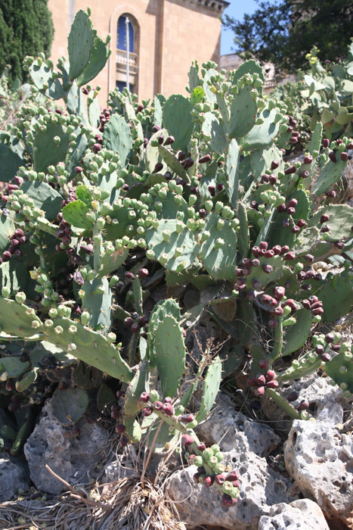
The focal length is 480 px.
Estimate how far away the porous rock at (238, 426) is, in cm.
210.2
